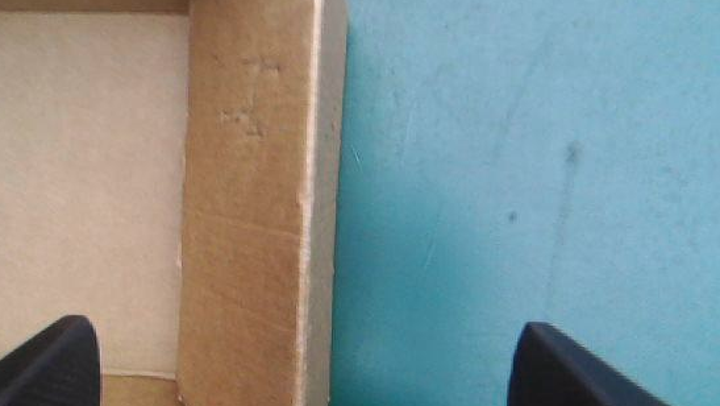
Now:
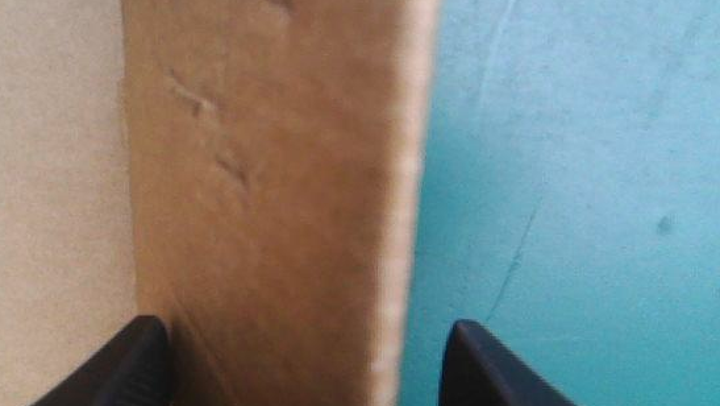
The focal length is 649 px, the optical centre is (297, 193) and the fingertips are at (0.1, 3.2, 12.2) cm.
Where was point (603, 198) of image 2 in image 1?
[476, 203]
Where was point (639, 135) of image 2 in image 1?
[490, 168]
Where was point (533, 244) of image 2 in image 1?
[441, 231]
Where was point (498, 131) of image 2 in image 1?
[415, 168]
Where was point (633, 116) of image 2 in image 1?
[486, 158]
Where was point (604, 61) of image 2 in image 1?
[466, 130]
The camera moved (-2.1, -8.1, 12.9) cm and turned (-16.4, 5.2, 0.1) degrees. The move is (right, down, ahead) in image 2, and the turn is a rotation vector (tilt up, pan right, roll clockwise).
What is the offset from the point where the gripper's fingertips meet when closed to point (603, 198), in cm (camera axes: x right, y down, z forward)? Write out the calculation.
Match in image 1: (476, 203)
Lens distortion: small
Without the rotation = (476, 203) rotated by (16.4, -5.2, -0.1) degrees = (419, 14)
Disparity in x = 419 - 603 = -184 px
Pixels from centre = 419 - 297 = 122 px
Depth = (focal length · move right - pixels from centre · move ahead) / disparity = (649 · (-2.1) - 122 · 12.9) / (-184) = (-1362.9 - 1573.8) / (-184) = -2936.7 / (-184) = 16.0 cm
Right of the camera = (x - centre x) · depth / focal length = (603 - 297) · 16.0 / 649 = 7.5 cm
Down from the camera = (y - centre y) · depth / focal length = (198 - 193) · 16.0 / 649 = 0.1 cm
Offset = (right, down, depth) - fingertips = (7.5, 0.1, 16.0) - (0.1, 3.2, 12.2) = (7.4, -3.1, 3.8) cm
Would the fingertips close on that exact spot? no
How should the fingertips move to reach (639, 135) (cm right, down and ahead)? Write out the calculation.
Match in image 1: (490, 168)
Lens distortion: small
Without the rotation = (490, 168) rotated by (16.4, -5.2, -0.1) degrees = (435, -23)
Disparity in x = 435 - 639 = -204 px
Pixels from centre = 435 - 297 = 138 px
Depth = (focal length · move right - pixels from centre · move ahead) / disparity = (649 · (-2.1) - 138 · 12.9) / (-204) = (-1362.9 - 1780.2) / (-204) = -3143.1 / (-204) = 15.4 cm
Right of the camera = (x - centre x) · depth / focal length = (639 - 297) · 15.4 / 649 = 8.1 cm
Down from the camera = (y - centre y) · depth / focal length = (135 - 193) · 15.4 / 649 = -1.4 cm
Offset = (right, down, depth) - fingertips = (8.1, -1.4, 15.4) - (0.1, 3.2, 12.2) = (8.0, -4.6, 3.2) cm
Would the fingertips close on that exact spot? no
